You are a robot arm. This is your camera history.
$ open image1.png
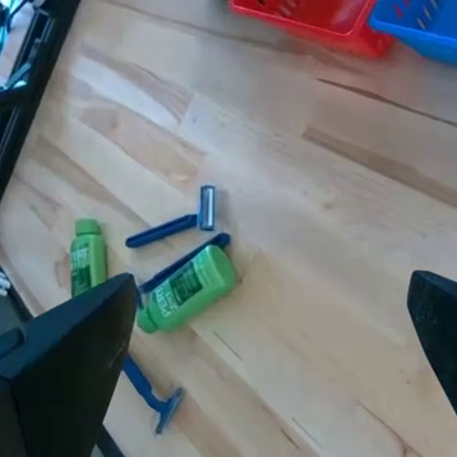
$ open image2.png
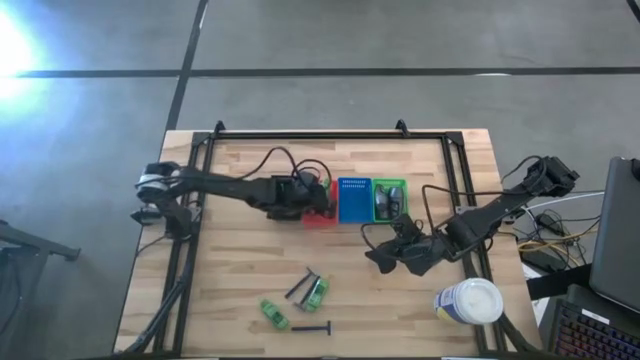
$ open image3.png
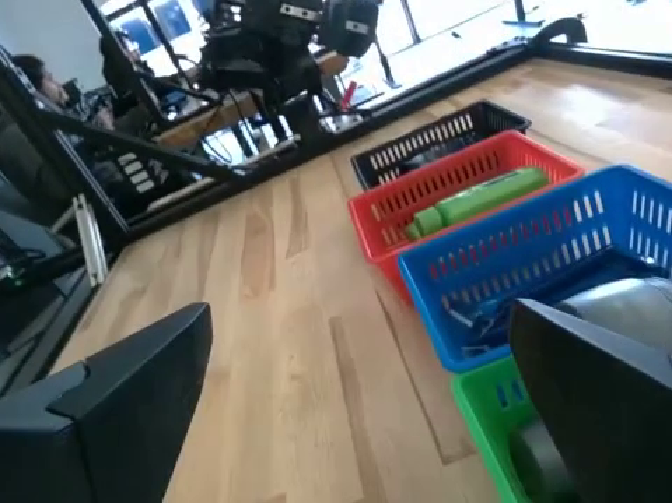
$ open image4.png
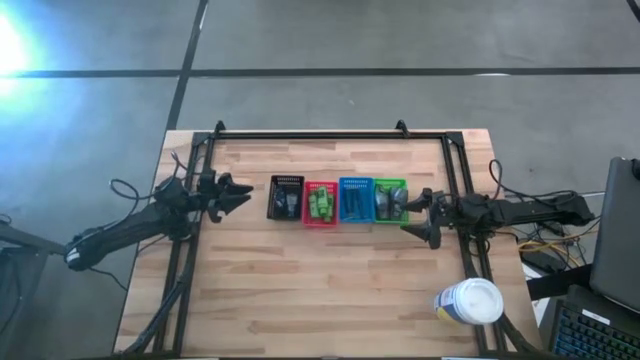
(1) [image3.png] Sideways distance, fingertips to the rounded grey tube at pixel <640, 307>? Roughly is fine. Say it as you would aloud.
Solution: ten centimetres to the right
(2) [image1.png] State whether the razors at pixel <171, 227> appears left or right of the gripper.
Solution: left
